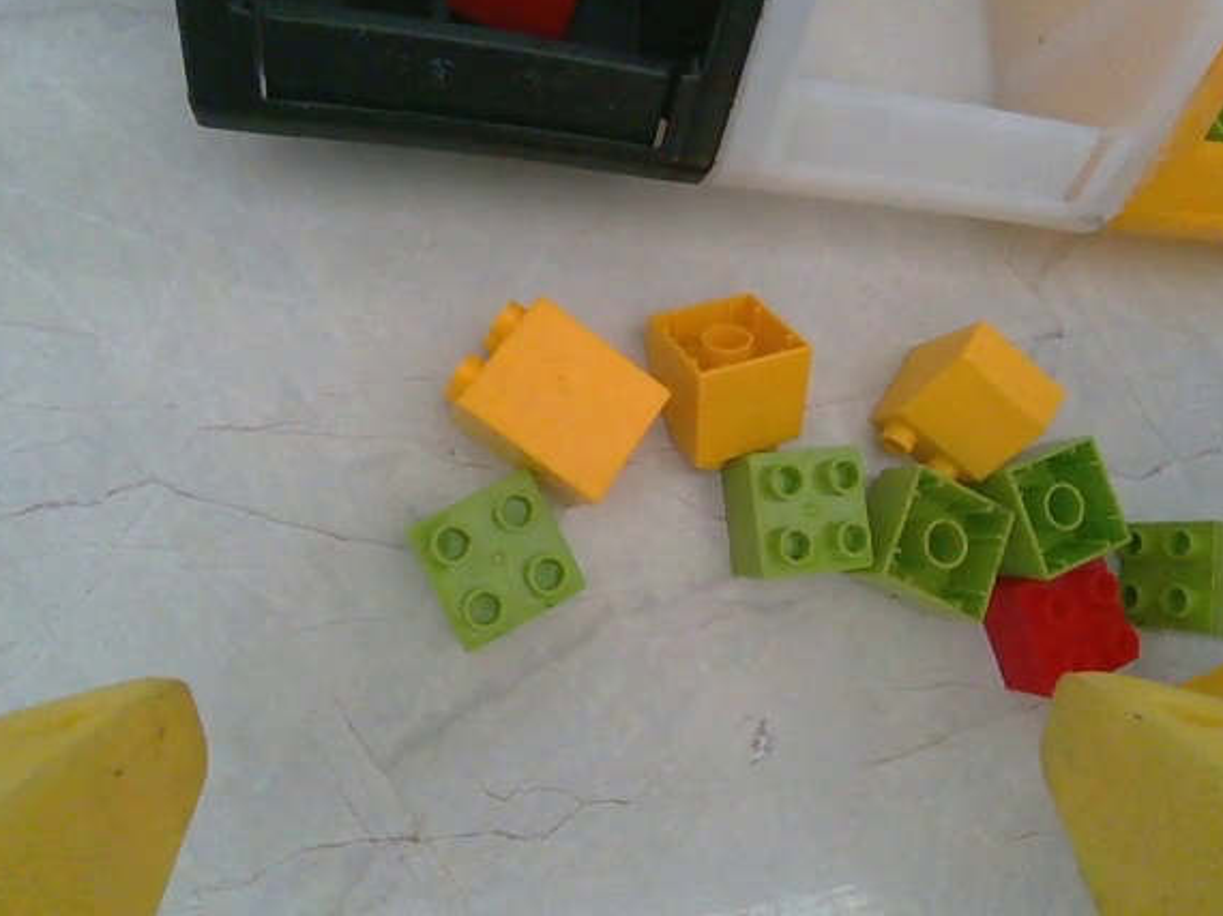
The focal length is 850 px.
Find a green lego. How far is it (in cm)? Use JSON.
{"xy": [494, 556], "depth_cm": 19.1}
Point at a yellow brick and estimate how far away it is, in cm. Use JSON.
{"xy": [734, 367], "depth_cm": 20.2}
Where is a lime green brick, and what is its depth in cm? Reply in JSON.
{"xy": [794, 503], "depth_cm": 21.3}
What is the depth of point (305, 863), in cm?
18.9
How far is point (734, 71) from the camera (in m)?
0.192
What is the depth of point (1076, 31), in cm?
24.2
